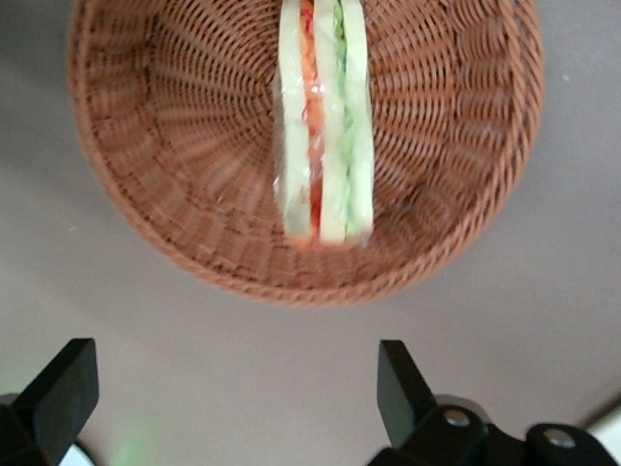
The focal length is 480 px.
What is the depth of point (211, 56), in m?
0.330
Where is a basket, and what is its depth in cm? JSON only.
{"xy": [163, 137], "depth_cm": 36.7}
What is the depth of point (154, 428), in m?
0.531
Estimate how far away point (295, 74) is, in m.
0.263
